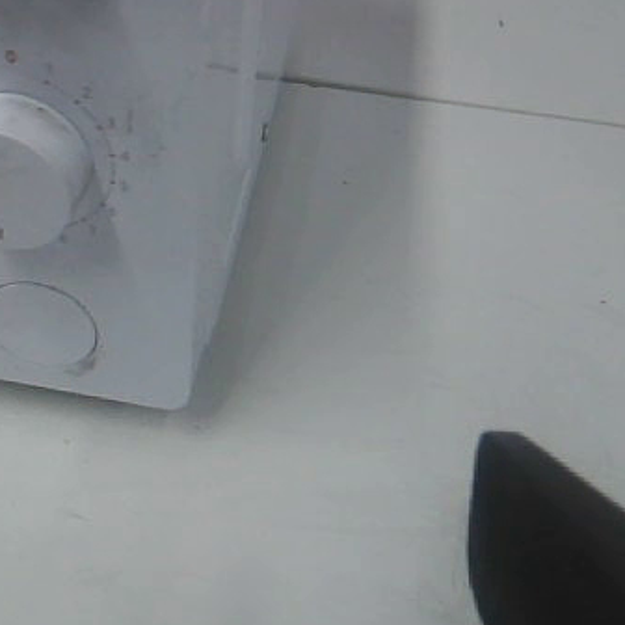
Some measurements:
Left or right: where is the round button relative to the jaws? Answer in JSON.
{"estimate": "left"}
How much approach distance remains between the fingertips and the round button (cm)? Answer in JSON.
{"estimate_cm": 15.6}
